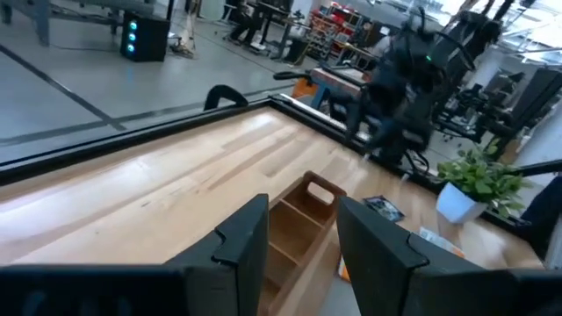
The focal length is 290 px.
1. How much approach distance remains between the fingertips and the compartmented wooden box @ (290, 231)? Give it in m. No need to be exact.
0.22
